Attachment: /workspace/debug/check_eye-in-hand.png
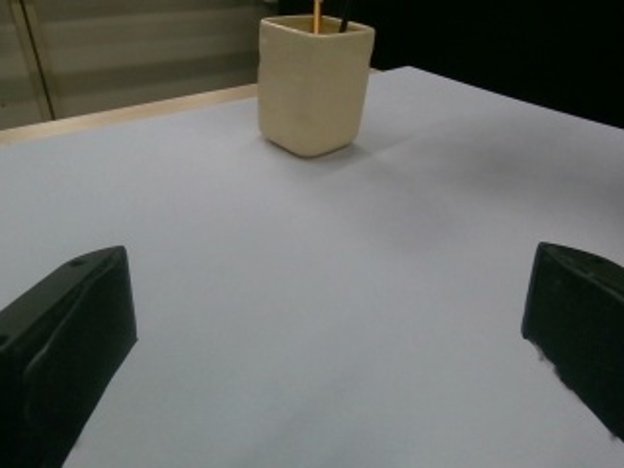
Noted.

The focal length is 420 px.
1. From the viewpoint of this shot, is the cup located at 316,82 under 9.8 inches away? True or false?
false
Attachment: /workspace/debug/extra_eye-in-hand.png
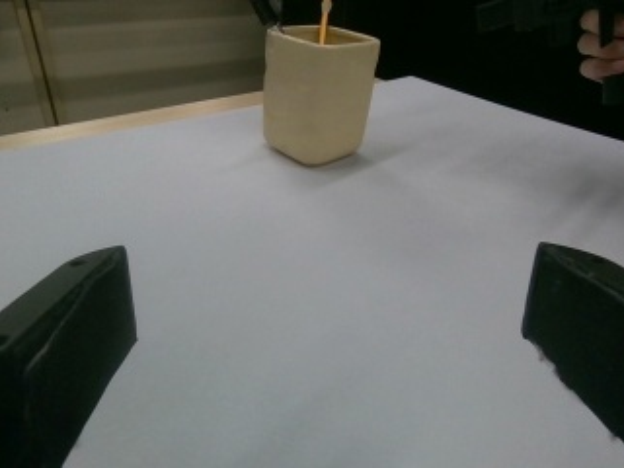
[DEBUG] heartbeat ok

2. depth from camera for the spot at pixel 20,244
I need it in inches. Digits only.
10.5
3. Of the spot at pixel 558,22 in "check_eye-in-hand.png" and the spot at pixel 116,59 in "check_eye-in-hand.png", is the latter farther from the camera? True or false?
true
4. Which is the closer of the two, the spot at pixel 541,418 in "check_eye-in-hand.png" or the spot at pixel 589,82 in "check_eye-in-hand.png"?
spot at pixel 541,418 in "check_eye-in-hand.png"
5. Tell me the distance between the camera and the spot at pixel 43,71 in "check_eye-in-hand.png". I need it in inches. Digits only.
50.1
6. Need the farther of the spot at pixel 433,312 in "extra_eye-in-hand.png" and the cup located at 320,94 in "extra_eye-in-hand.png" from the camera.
cup located at 320,94 in "extra_eye-in-hand.png"
